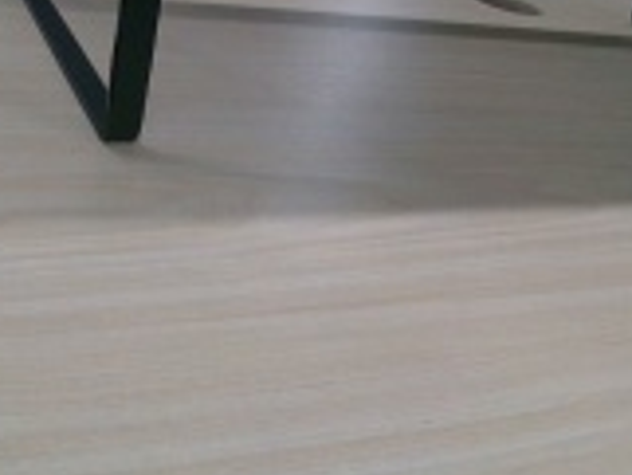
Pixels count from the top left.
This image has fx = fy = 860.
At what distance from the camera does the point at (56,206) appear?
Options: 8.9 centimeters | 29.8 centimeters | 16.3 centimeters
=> 29.8 centimeters
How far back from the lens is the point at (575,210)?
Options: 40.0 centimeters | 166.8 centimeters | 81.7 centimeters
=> 40.0 centimeters
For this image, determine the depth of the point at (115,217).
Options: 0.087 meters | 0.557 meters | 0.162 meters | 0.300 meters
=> 0.300 meters
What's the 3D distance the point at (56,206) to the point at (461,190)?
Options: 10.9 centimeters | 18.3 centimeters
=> 18.3 centimeters
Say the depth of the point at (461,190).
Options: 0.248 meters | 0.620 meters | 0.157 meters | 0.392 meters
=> 0.392 meters
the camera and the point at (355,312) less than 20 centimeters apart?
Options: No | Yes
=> No
